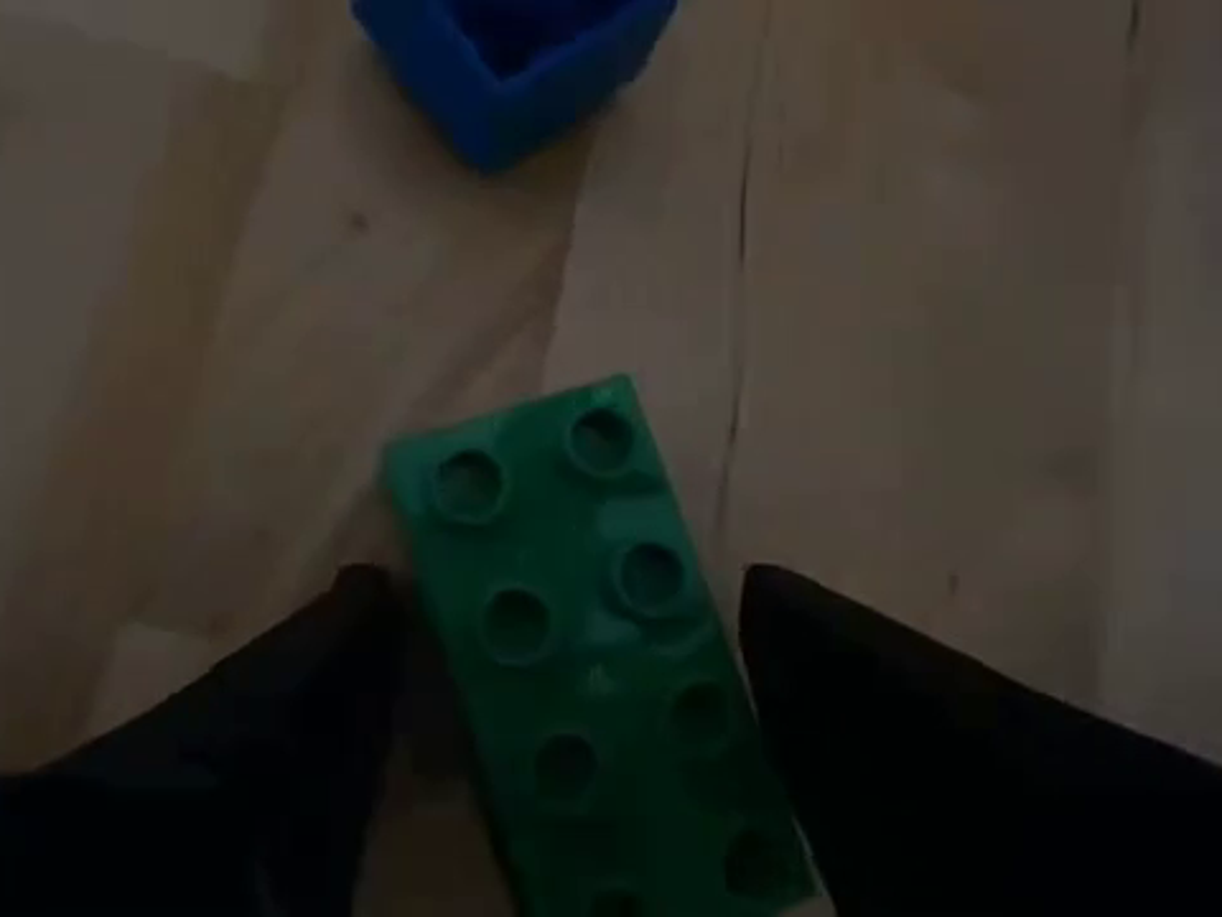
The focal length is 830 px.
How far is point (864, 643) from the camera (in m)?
0.08
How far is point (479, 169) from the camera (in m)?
0.12
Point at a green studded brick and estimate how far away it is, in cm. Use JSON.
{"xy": [571, 663], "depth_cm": 9.6}
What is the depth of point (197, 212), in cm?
11.2
